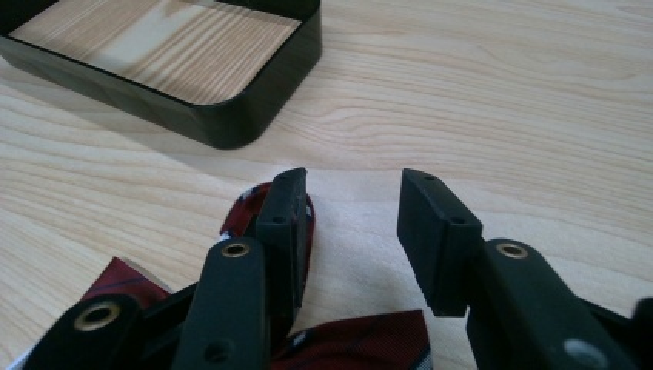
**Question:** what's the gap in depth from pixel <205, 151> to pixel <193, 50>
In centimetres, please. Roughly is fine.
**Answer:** 3 centimeters

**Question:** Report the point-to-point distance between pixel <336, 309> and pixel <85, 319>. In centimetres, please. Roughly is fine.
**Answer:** 8 centimeters

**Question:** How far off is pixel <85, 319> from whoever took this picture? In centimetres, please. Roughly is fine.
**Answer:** 6 centimeters

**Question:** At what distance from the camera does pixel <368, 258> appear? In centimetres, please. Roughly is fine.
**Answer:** 13 centimeters

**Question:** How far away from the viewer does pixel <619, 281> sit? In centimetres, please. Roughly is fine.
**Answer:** 12 centimeters

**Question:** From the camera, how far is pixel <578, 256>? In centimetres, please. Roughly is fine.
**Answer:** 13 centimeters

